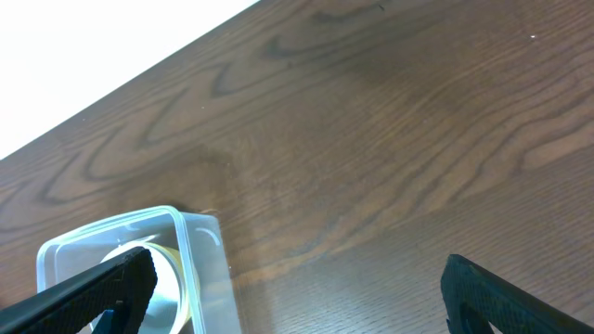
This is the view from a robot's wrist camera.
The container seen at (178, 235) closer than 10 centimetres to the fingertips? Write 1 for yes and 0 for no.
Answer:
0
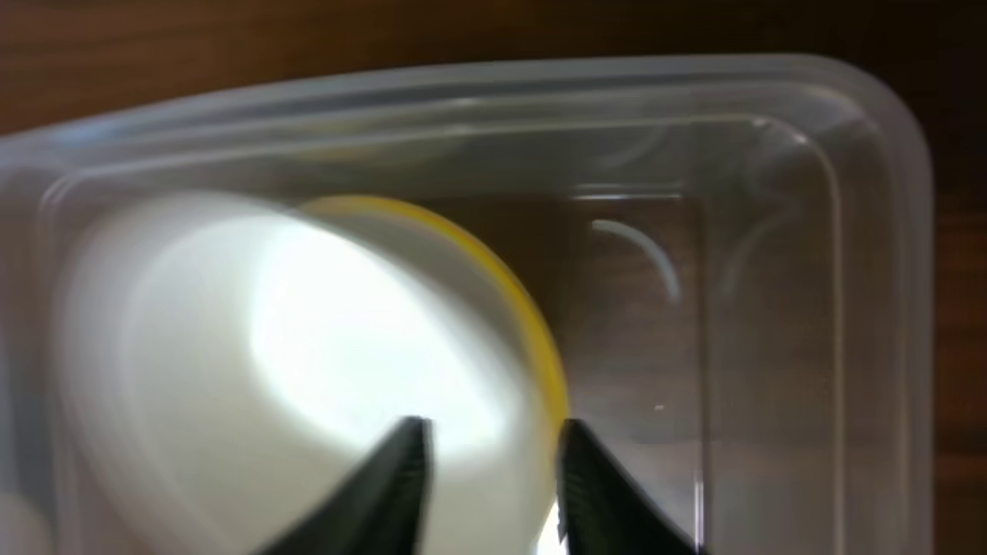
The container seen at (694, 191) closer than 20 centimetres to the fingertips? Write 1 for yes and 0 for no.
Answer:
1
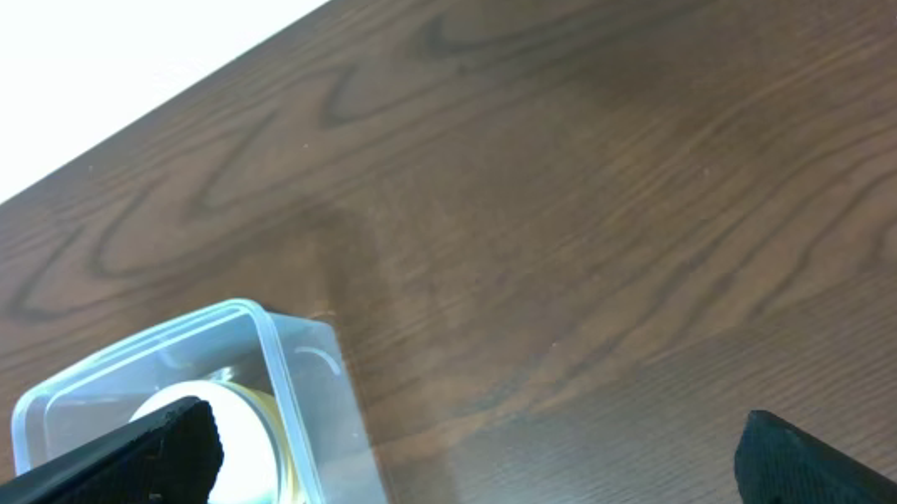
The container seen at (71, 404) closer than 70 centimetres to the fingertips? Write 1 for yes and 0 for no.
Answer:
1
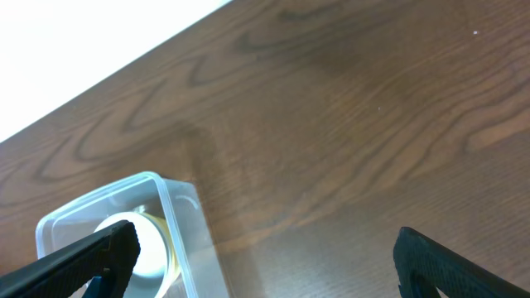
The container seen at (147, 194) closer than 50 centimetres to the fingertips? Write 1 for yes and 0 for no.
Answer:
1
